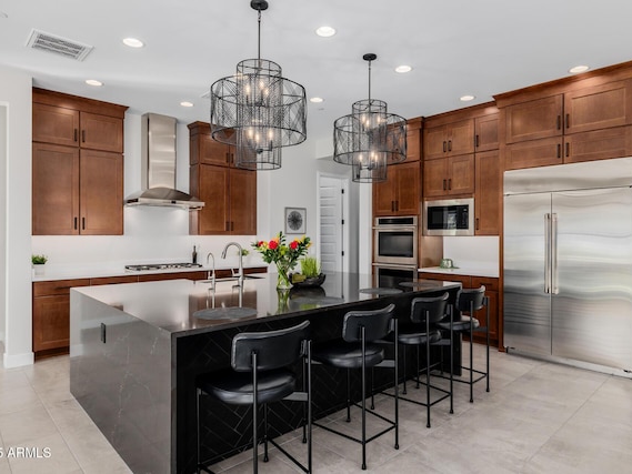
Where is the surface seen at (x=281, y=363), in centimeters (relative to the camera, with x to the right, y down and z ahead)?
(-16, 61, 204)

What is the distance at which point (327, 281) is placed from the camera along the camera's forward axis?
3905 mm

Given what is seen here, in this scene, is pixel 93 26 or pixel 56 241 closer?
pixel 93 26

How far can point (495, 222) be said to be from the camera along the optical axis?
5.15 meters

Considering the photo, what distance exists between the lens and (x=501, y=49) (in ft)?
12.0

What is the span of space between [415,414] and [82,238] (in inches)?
177

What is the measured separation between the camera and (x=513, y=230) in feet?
15.3

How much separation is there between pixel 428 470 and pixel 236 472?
109 cm

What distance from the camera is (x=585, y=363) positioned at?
415 cm

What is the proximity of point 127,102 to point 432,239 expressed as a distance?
435cm

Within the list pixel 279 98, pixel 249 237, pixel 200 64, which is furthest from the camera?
pixel 249 237

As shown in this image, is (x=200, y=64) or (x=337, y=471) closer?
(x=337, y=471)

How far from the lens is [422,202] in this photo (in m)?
5.89

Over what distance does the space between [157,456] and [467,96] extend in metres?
4.64

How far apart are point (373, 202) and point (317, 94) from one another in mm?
2122

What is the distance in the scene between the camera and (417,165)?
5.92 metres

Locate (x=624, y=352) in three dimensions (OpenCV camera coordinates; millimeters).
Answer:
(2877, 1075, 3888)

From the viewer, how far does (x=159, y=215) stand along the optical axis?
19.6 ft

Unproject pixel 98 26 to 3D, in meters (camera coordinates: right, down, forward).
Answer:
(-1.67, -1.62, 3.32)

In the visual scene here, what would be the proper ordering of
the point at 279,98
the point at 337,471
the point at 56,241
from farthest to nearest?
the point at 56,241 → the point at 279,98 → the point at 337,471

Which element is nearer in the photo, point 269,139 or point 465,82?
point 269,139

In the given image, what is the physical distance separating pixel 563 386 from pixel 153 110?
218 inches

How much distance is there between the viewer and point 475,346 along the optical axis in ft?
16.6
